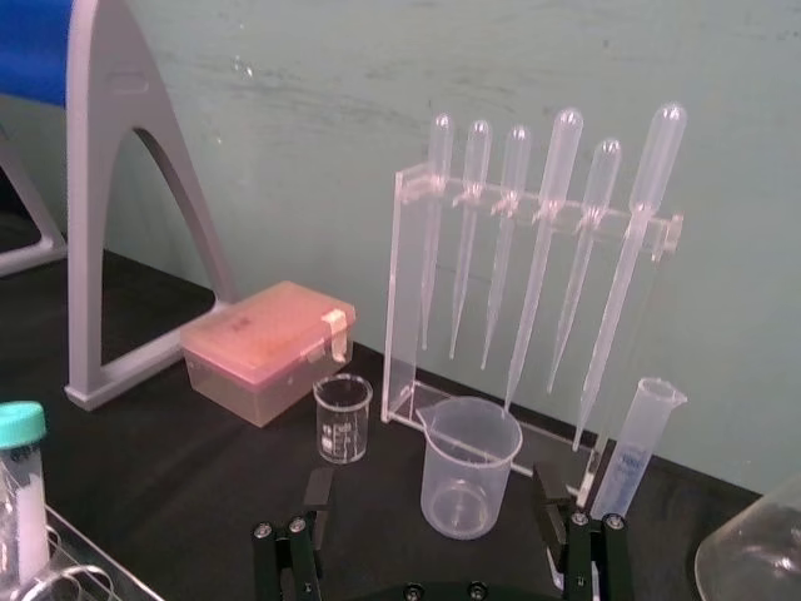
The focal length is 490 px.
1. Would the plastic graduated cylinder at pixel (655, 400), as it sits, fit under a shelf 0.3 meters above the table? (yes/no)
yes
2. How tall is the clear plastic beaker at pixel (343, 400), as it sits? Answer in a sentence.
The clear plastic beaker at pixel (343, 400) stands 0.049 meters high.
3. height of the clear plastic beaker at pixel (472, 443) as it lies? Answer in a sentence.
The clear plastic beaker at pixel (472, 443) rises 0.068 meters from the table.
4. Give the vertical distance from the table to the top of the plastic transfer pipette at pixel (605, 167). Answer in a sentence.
The top of the plastic transfer pipette at pixel (605, 167) is 0.217 meters above the table.
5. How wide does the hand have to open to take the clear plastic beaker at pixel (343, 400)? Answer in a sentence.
The true width of the clear plastic beaker at pixel (343, 400) is 0.033 meters.
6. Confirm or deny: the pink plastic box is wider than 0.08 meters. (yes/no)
yes
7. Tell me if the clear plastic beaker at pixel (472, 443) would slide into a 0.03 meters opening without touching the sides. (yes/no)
no
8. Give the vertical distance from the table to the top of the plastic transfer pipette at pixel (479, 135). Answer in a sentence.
Measured up from the table, the highest point of the plastic transfer pipette at pixel (479, 135) is at 0.216 meters.
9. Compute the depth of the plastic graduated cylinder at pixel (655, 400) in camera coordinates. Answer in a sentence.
The depth of the plastic graduated cylinder at pixel (655, 400) is 0.216 meters.
